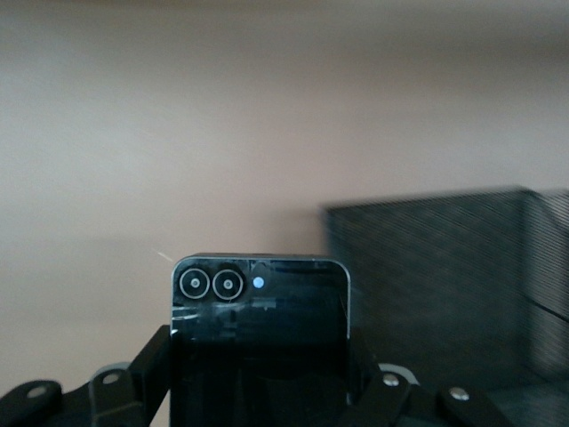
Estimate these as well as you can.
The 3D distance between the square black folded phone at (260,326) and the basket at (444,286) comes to 0.327 meters.
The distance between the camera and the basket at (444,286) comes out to 0.403 meters.
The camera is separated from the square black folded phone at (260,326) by 0.144 meters.
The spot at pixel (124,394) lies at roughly 0.103 meters from the camera.
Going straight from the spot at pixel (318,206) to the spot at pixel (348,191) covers 0.037 meters.
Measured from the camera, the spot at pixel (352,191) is 0.381 meters away.
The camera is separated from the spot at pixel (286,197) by 0.377 meters.
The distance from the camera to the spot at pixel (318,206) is 0.380 meters.
